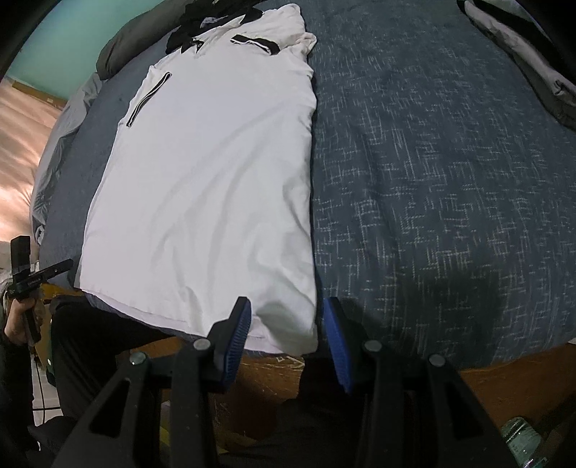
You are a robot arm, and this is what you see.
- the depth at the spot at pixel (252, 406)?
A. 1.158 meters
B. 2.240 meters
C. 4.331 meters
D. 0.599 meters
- D. 0.599 meters
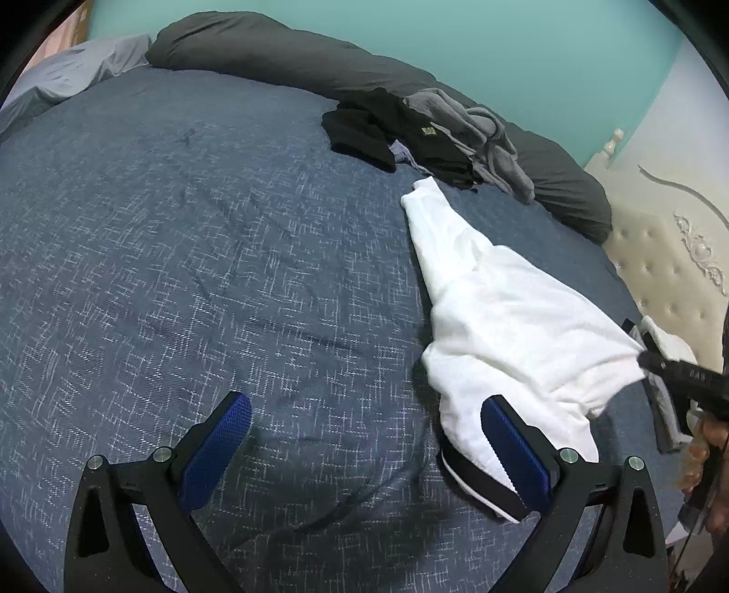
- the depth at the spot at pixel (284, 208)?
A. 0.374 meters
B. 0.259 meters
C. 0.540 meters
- B. 0.259 meters
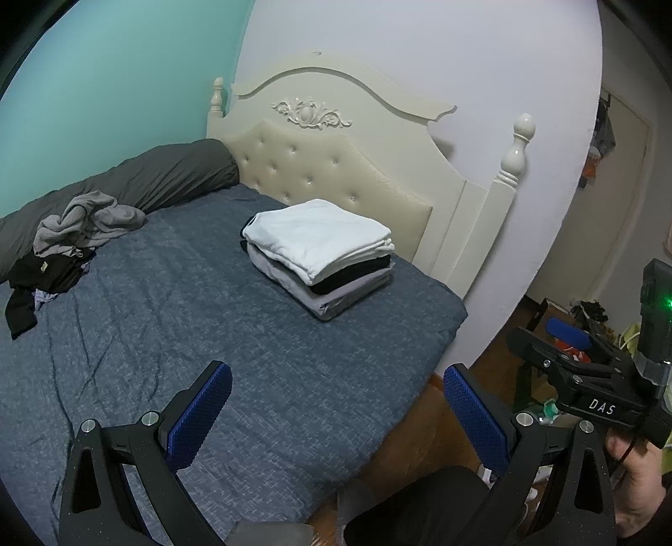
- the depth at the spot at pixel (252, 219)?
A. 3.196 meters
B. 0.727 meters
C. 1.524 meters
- B. 0.727 meters
